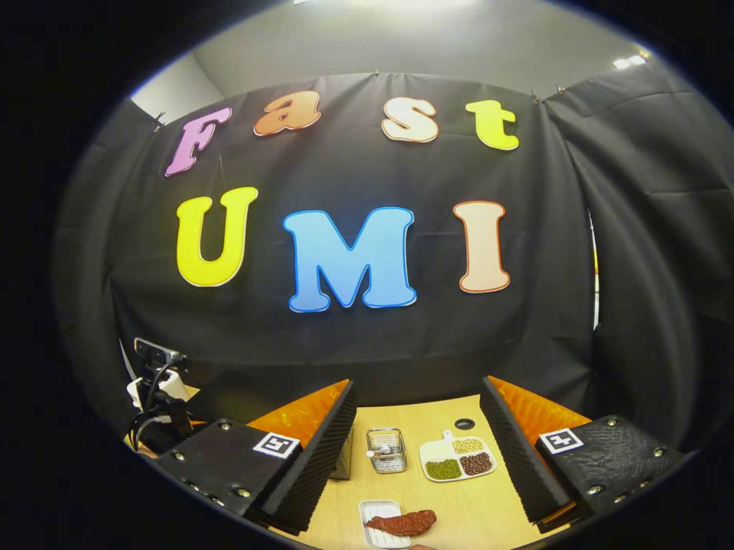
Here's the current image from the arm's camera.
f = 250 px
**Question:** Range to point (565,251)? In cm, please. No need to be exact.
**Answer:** Relative to the camera, point (565,251) sits at a depth of 60 centimeters.

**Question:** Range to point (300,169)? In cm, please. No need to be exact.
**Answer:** Relative to the camera, point (300,169) sits at a depth of 63 centimeters.

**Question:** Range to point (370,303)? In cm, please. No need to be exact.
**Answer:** Relative to the camera, point (370,303) sits at a depth of 65 centimeters.

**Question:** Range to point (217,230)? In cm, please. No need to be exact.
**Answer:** Relative to the camera, point (217,230) sits at a depth of 61 centimeters.

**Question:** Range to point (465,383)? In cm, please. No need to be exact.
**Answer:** Relative to the camera, point (465,383) sits at a depth of 65 centimeters.

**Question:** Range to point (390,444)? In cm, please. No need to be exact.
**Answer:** Relative to the camera, point (390,444) sits at a depth of 41 centimeters.

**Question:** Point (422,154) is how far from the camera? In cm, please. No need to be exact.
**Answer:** Point (422,154) appears at a camera distance of 64 centimeters.

